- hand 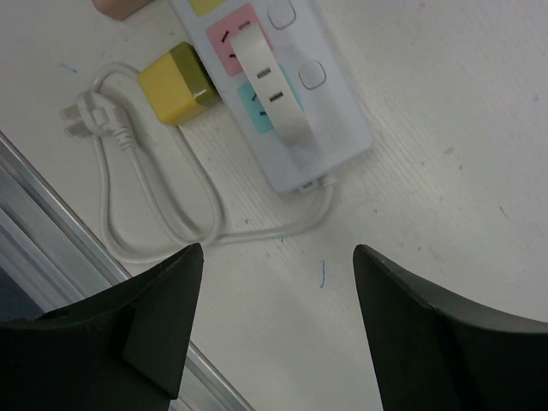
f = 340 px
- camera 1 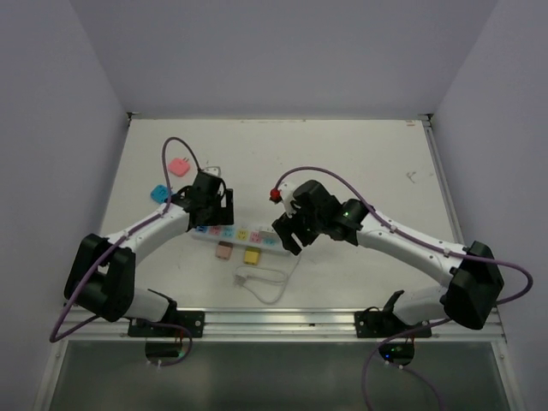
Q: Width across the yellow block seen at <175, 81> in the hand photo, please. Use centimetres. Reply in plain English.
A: Around 5 centimetres, I'd say.
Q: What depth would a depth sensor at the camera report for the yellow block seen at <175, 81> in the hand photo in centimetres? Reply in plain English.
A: 23 centimetres or so.
